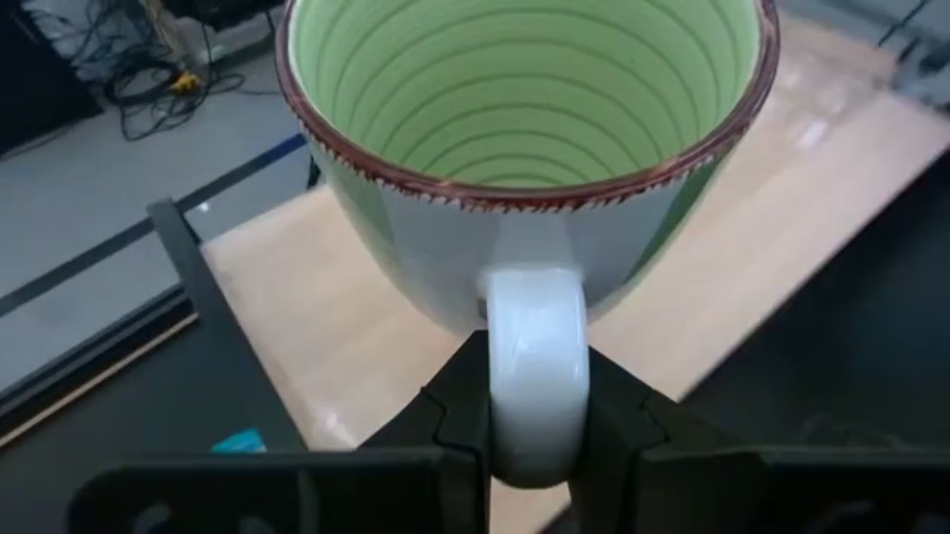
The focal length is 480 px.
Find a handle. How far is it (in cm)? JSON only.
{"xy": [539, 370], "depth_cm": 6.9}
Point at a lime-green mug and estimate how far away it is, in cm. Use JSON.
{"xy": [526, 125], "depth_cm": 13.5}
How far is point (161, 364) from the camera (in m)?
0.36
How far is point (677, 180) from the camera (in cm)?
6.6
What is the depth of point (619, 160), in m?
0.13
